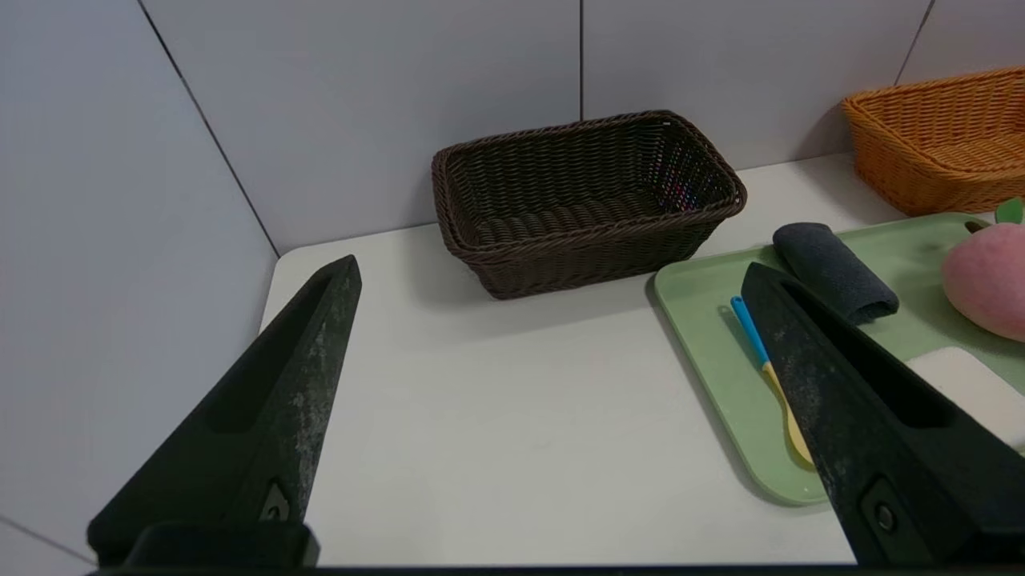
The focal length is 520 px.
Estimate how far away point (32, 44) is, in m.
0.335
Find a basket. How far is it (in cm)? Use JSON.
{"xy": [578, 202], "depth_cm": 65.3}
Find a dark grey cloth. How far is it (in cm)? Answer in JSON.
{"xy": [817, 254], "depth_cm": 50.0}
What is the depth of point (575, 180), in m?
0.637
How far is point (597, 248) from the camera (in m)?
0.493
